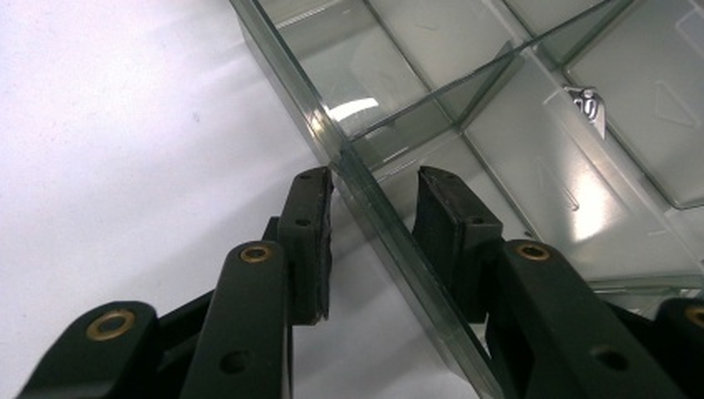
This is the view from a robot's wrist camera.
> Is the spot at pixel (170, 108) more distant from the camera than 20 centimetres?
No.
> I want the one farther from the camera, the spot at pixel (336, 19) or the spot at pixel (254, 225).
The spot at pixel (336, 19).
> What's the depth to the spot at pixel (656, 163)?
~11.9 centimetres.
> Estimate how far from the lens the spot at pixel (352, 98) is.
~12.3 centimetres.
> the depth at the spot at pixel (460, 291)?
~7.3 centimetres.
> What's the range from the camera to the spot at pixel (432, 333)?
~10.1 centimetres.
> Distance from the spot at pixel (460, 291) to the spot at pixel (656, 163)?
~9.6 centimetres.
